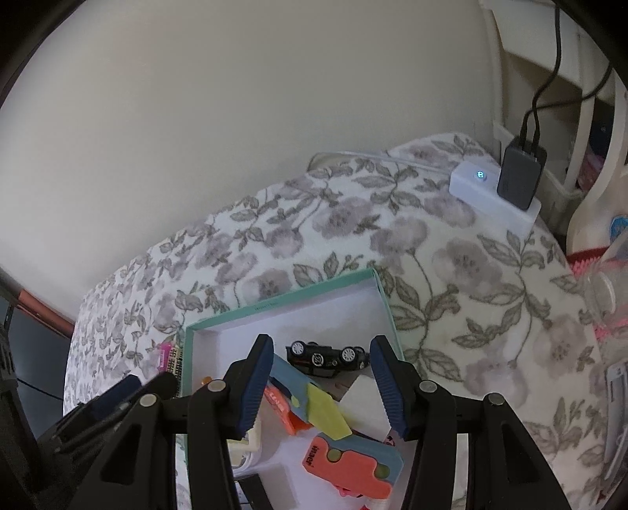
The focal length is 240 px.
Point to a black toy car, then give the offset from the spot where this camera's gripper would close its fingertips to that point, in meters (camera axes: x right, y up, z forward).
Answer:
(328, 357), offset (0.007, -0.029, 0.057)

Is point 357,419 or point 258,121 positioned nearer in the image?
point 357,419

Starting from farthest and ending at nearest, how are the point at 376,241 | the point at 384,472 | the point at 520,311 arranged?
the point at 376,241 > the point at 520,311 > the point at 384,472

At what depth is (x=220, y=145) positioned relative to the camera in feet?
1.162

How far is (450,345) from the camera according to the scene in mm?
186

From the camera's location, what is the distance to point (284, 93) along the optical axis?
29.7cm

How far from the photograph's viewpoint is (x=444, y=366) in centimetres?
17.9

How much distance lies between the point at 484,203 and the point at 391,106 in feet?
0.760

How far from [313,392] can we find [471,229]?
233mm

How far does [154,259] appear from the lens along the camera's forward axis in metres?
0.448

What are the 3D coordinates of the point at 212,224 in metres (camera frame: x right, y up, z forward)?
(-0.195, 0.097, 0.410)

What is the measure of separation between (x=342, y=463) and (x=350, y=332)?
12.2 centimetres

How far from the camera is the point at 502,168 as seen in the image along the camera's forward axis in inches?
6.71

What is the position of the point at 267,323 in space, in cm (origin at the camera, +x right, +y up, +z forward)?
(-5.6, -5.1, 26.0)

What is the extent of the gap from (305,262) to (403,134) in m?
0.296

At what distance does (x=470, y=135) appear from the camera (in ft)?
1.126

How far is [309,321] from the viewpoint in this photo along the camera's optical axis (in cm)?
24.4

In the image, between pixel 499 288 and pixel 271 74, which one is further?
pixel 271 74
